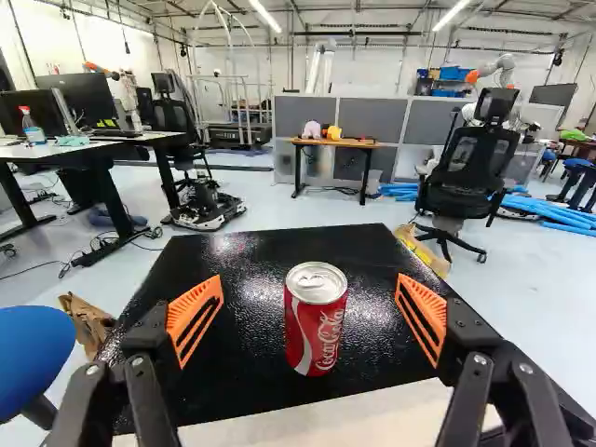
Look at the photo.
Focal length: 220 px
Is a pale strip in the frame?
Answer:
Yes
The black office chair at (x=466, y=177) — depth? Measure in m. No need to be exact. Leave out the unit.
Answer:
1.5
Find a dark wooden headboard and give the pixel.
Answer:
No dark wooden headboard in this image
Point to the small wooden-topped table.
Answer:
(x=337, y=142)
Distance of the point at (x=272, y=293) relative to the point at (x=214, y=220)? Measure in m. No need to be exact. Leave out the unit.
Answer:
1.8
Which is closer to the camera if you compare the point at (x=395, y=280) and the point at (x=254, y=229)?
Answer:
point at (x=395, y=280)
